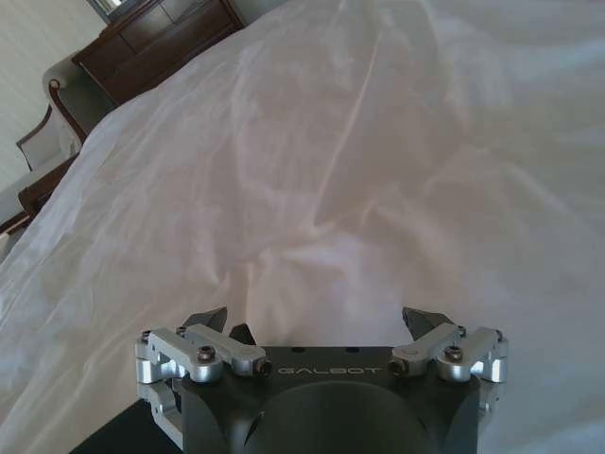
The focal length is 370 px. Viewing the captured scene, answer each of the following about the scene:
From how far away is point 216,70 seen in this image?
3.195 ft

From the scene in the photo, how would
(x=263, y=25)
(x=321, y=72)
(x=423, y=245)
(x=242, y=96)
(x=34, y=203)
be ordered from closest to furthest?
(x=423, y=245) < (x=321, y=72) < (x=242, y=96) < (x=263, y=25) < (x=34, y=203)

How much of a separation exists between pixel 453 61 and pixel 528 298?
0.311m

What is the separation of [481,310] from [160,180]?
1.800 feet

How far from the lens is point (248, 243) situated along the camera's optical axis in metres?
0.397

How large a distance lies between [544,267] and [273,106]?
466mm

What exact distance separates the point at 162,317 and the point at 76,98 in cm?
292.5

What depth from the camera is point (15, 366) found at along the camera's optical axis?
0.443 m

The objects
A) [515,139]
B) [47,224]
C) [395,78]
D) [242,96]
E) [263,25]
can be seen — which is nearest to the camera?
[515,139]

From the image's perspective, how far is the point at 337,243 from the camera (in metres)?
0.290

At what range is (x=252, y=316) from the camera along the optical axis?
1.009 feet

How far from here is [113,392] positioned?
0.327 m

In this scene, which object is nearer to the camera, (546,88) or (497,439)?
(497,439)

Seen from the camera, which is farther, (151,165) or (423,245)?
(151,165)

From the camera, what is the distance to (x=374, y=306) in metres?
0.240

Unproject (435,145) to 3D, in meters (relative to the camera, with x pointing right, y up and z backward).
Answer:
(0.124, 0.078, -0.336)

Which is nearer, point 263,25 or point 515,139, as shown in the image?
point 515,139

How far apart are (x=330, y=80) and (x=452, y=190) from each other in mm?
329

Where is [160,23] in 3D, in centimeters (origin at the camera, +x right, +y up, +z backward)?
(-95.5, 143.8, -254.1)

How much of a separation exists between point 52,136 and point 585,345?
392.4cm

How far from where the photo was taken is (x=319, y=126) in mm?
466

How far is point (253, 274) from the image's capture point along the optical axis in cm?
35.5

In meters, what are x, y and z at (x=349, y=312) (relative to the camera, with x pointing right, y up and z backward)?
(0.034, -0.055, -0.249)
